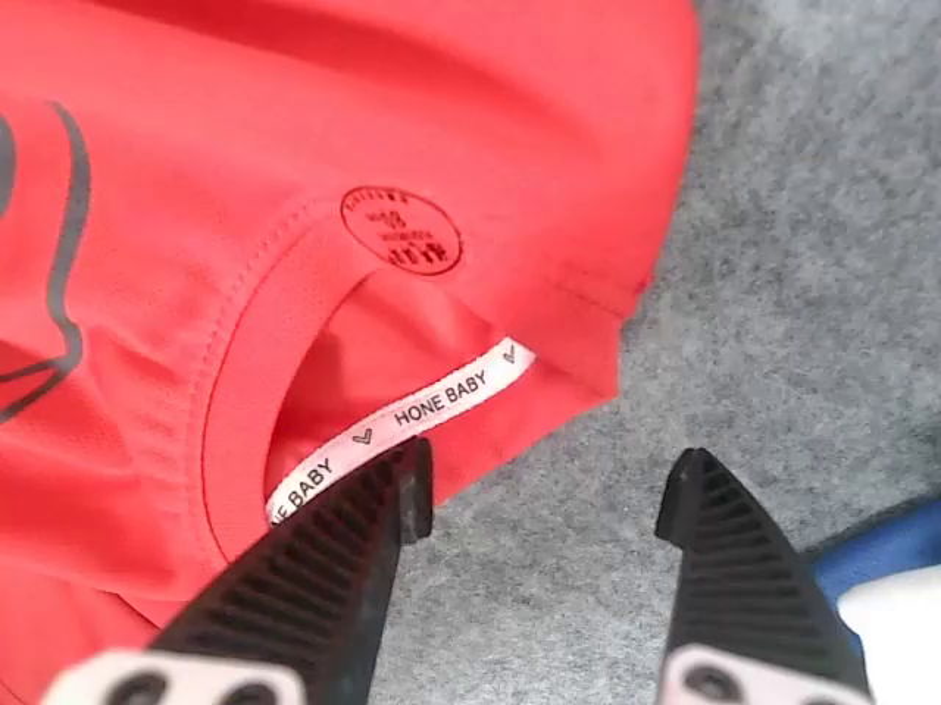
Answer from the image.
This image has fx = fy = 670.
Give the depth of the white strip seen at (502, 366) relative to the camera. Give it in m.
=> 0.160m
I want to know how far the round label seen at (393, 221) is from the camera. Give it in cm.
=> 14.2cm
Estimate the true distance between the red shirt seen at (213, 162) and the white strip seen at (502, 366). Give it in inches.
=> 3.1in
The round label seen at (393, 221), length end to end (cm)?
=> 2.8cm
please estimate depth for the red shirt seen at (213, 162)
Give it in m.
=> 0.141m
